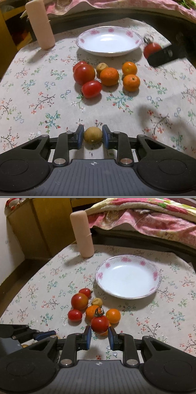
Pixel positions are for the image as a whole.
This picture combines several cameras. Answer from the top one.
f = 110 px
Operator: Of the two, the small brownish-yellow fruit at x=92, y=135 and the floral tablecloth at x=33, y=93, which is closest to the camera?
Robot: the small brownish-yellow fruit
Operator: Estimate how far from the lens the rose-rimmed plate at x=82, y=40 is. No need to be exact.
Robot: 291 millimetres
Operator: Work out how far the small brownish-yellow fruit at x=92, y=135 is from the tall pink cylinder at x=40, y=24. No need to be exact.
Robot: 336 millimetres
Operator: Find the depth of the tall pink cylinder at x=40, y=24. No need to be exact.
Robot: 254 millimetres
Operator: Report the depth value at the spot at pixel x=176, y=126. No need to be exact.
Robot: 152 millimetres
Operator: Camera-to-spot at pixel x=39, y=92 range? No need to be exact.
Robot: 217 millimetres
